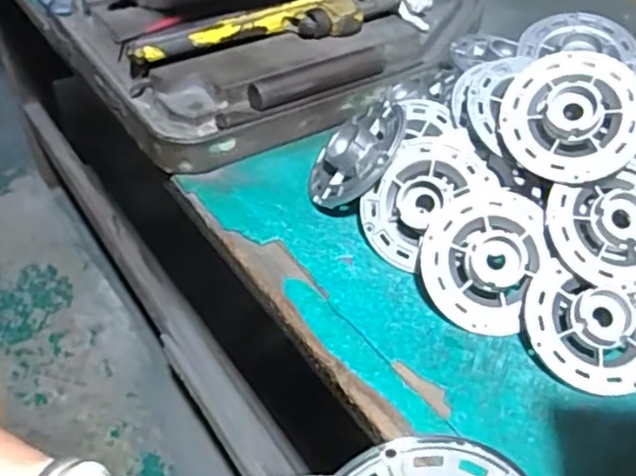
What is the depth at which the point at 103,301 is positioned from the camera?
1.46 meters

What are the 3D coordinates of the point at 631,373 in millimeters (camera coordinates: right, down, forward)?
(226, 98, 485)

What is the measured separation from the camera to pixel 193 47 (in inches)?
26.63

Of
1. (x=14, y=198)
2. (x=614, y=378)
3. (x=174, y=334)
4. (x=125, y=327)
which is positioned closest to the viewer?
(x=614, y=378)

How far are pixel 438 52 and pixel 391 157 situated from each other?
0.26m

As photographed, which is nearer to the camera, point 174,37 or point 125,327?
point 174,37

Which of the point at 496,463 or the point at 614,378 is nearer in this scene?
the point at 496,463

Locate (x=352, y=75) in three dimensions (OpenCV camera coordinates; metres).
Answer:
(0.035, -0.164, 0.694)

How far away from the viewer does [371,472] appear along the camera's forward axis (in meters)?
0.28

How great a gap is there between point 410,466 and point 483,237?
0.28 m

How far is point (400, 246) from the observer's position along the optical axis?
0.57 meters

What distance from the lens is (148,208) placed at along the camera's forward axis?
1740 millimetres

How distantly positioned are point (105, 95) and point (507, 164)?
0.41 meters

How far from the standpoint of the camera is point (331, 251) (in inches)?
23.02

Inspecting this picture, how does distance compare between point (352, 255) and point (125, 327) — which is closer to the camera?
point (352, 255)

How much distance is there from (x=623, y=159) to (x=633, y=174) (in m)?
0.02

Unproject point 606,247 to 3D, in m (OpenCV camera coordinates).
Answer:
(0.224, 0.007, 0.522)

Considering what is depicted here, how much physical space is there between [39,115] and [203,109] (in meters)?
0.95

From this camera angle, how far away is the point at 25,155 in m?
1.75

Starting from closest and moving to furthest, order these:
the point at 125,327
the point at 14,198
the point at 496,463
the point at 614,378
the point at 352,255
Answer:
the point at 496,463 < the point at 614,378 < the point at 352,255 < the point at 125,327 < the point at 14,198

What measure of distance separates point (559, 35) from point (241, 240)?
13.85 inches

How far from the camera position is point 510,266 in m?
0.52

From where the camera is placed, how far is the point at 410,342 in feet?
1.69
